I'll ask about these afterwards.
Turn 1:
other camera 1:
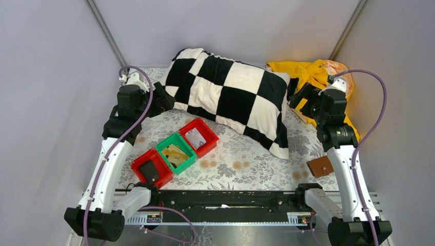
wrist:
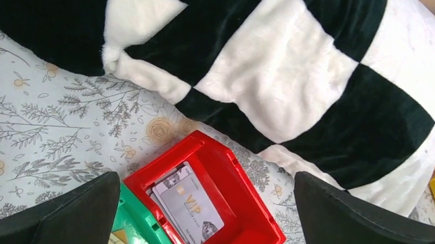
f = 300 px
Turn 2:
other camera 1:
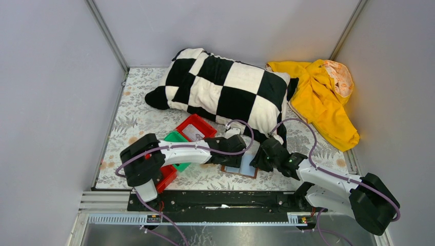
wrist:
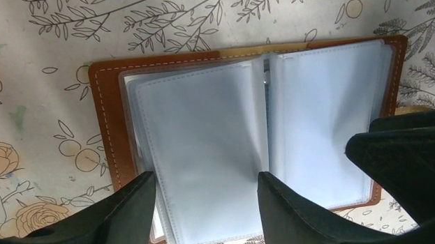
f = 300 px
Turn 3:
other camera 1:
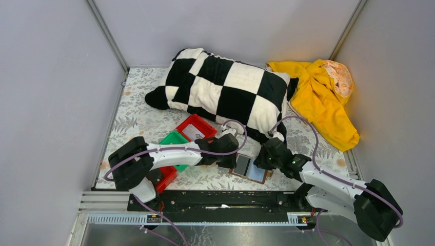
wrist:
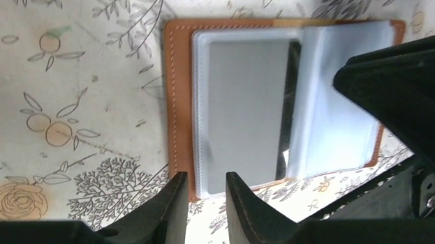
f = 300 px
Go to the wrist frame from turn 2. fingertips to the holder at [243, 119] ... 32 millimetres
